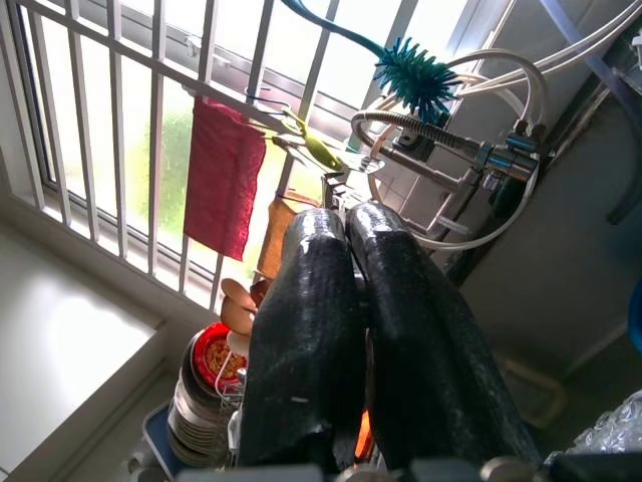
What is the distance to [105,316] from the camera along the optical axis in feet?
3.741

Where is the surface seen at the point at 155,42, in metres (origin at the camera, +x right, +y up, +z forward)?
(-0.307, 0.348, 0.729)

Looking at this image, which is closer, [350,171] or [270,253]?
[350,171]

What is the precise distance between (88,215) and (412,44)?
3.226 ft

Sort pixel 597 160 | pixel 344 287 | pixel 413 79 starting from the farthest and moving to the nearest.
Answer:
pixel 597 160
pixel 413 79
pixel 344 287

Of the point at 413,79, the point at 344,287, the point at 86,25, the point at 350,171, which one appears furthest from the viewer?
the point at 86,25

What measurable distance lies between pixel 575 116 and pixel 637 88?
0.407 feet

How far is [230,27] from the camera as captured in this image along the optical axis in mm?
699

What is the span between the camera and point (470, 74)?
19.12 inches

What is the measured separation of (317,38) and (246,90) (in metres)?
0.154

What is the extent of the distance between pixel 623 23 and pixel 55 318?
1.318m

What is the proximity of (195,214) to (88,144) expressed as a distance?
1.319 feet

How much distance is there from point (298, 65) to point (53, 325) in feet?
3.151

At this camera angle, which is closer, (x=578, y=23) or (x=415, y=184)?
(x=578, y=23)

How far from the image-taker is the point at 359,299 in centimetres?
6.4

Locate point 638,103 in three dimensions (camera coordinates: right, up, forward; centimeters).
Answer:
(31.8, 13.0, 40.4)

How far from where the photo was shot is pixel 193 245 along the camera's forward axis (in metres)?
1.039

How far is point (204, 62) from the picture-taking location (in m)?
0.704

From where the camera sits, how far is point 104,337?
1097mm

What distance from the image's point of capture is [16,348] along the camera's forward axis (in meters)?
1.008

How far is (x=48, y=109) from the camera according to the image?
3.303 ft

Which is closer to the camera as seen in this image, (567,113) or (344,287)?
(344,287)

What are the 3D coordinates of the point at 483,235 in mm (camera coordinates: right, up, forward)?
(223, -4, 560)
